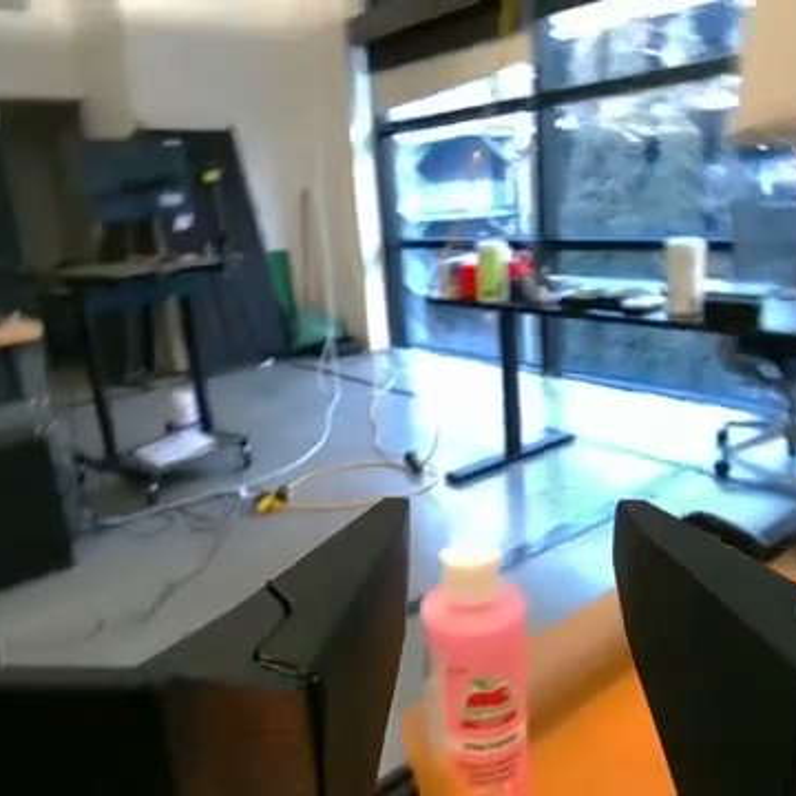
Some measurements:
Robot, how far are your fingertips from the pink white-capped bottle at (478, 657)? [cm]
24.2
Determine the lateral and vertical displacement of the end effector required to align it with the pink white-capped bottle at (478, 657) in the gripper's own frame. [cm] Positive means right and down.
0.5, 16.7
